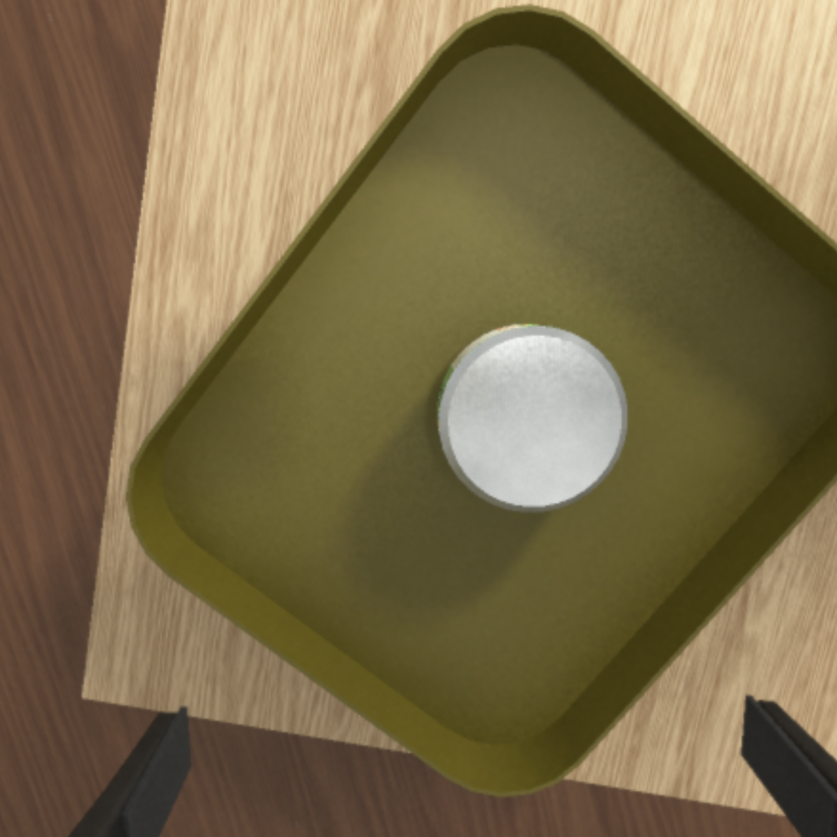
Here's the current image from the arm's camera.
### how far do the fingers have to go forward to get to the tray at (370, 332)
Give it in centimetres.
The tray at (370, 332): 21.8 cm.

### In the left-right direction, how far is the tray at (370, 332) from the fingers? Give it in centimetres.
It's 2.7 cm left.

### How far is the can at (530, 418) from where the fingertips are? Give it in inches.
About 7.4 in.

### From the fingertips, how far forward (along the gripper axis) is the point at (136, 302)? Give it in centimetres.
About 22.4 cm along the axis.

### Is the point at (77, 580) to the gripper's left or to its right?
Looks like left.

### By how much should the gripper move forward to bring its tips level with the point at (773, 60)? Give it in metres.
I'd say 0.219 m.

